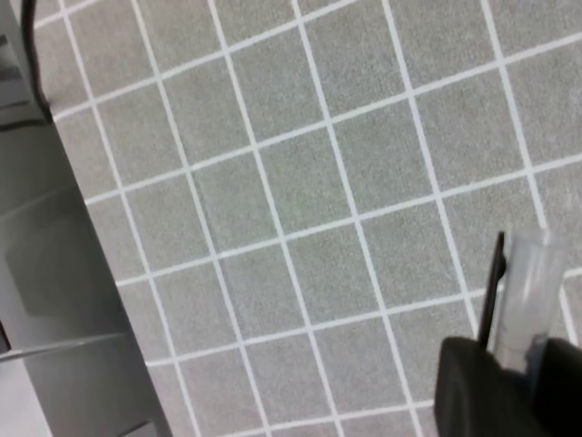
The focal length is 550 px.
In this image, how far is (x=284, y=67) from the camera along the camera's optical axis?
0.26 meters

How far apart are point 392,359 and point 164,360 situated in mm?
127

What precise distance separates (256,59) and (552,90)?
0.13 meters

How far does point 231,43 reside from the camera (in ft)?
0.88

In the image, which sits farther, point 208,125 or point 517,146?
point 208,125

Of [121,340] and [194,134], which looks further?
[121,340]

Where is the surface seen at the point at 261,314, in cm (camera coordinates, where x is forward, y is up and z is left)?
(29.0, -4.2, 1.1)

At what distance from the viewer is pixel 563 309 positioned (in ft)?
0.81

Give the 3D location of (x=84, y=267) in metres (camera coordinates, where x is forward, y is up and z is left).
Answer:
(0.462, -0.027, 0.164)

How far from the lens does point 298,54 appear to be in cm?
26.1

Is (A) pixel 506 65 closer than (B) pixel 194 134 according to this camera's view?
Yes

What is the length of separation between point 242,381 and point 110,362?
0.24m

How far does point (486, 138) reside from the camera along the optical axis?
0.799 feet

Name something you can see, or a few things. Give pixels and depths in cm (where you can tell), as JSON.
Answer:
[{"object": "grey upright panel", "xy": [55, 274], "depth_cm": 41.4}, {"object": "pen cap", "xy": [529, 287]}]

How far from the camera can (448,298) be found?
0.26m

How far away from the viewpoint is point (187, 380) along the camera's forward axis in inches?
12.18

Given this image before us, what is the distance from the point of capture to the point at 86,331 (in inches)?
17.13

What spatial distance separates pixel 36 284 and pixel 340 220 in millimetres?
233
